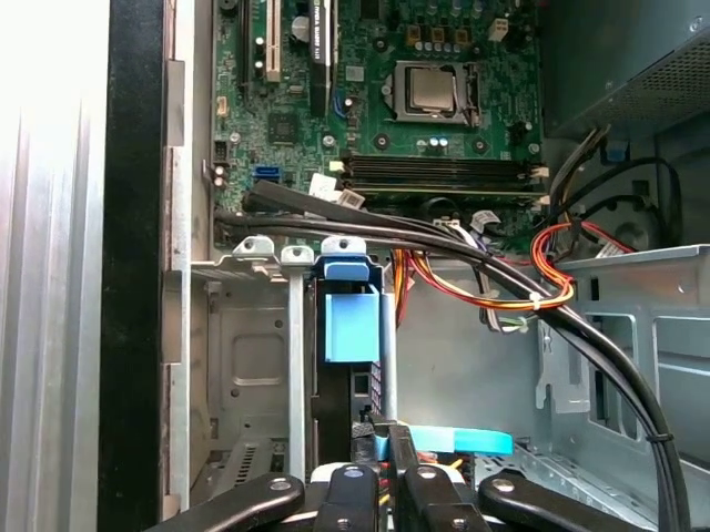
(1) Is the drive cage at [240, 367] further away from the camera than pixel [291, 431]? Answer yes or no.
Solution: yes
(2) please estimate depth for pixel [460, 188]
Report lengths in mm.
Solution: 303
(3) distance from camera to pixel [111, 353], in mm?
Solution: 140
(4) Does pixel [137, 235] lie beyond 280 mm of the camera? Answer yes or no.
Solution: no
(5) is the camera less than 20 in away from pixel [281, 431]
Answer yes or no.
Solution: yes
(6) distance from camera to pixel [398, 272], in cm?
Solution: 25.9
